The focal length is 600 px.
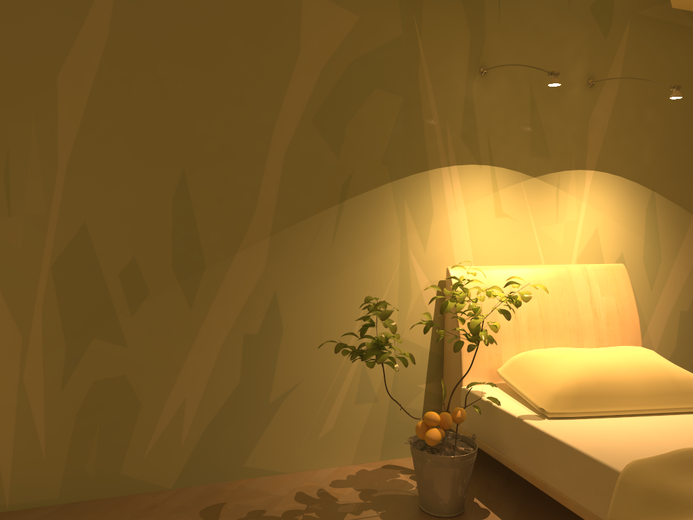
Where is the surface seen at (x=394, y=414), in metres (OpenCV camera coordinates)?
(0.22, 0.71, 2.75)

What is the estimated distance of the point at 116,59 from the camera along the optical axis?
225cm

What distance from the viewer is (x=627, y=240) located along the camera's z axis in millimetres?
3136

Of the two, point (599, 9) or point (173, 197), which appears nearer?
point (173, 197)

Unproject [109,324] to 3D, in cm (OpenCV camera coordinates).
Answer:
(-91, 25, 231)

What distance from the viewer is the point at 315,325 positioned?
259 cm

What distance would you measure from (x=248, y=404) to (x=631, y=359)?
1.59 m

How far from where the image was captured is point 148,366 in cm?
237

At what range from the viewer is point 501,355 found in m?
2.69

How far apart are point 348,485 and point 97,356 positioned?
113 cm

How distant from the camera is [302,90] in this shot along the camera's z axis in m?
2.49

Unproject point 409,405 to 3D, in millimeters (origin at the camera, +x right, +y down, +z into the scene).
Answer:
(290, 674, 2776)

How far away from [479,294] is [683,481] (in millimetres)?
1232

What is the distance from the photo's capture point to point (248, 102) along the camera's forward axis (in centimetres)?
242

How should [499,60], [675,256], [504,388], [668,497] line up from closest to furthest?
[668,497] → [504,388] → [499,60] → [675,256]

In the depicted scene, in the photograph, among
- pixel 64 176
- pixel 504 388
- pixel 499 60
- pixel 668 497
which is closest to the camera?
pixel 668 497

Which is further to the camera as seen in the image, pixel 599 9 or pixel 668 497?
pixel 599 9

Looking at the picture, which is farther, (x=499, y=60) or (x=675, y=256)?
(x=675, y=256)

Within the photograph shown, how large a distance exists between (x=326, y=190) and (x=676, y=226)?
78.4 inches

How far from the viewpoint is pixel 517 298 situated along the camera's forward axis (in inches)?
90.5

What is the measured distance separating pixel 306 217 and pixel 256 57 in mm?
676

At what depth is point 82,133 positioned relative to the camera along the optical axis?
2.23 m

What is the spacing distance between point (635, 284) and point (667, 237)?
320 mm
